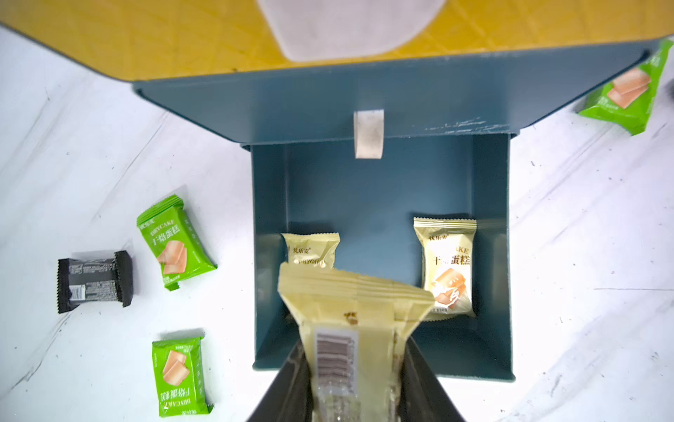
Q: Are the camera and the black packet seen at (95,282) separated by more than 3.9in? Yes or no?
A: yes
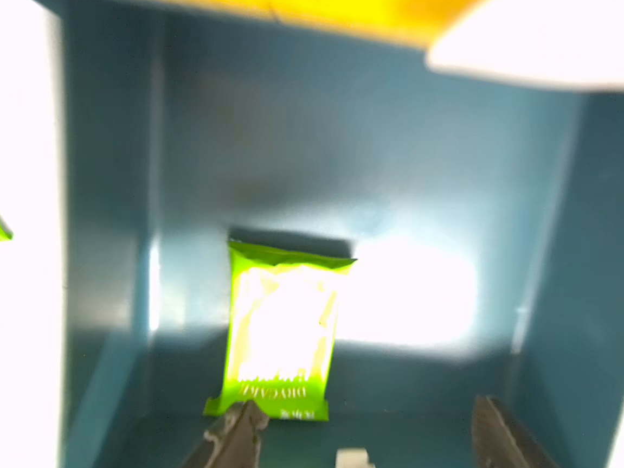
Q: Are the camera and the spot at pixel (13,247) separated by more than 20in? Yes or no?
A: no
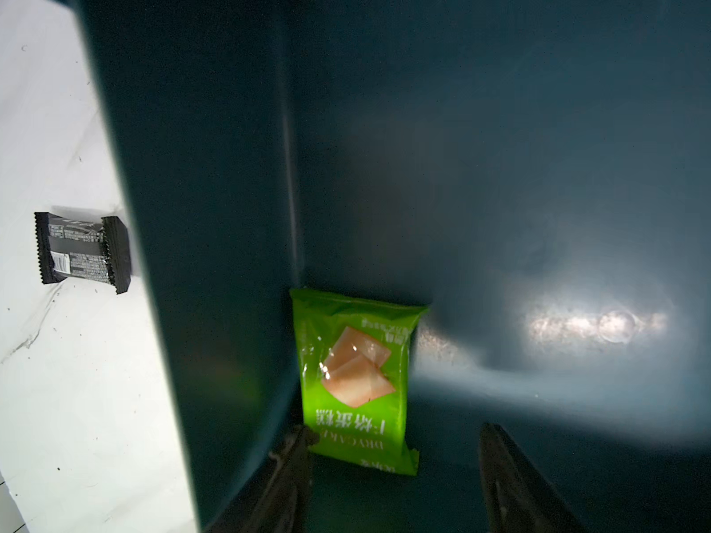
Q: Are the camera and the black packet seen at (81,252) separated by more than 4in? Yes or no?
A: yes
